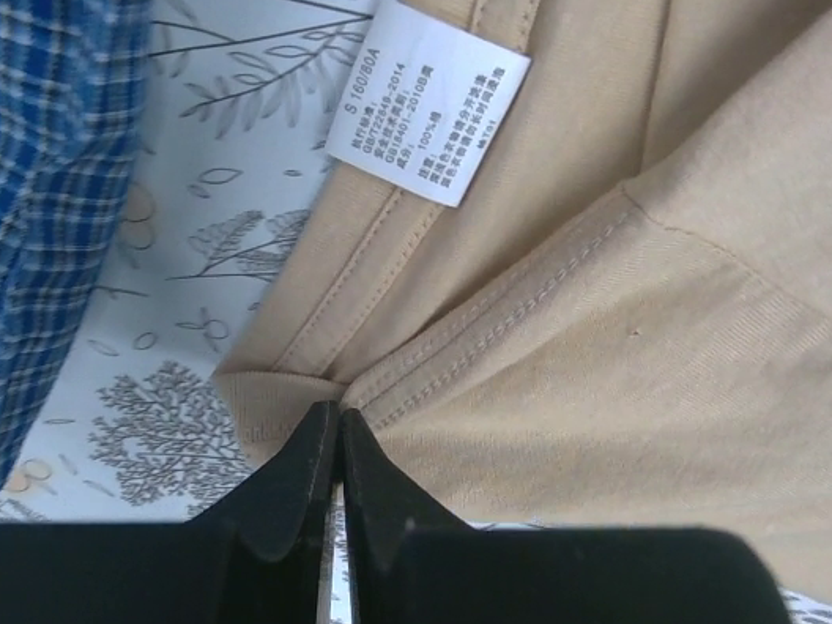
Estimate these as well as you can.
- true width of the small white label: 3 centimetres.
- 3D distance between the tan cloth at (583, 345) and the small white label at (429, 90): 7 centimetres.
- nearer of the tan cloth and the small white label: The small white label.
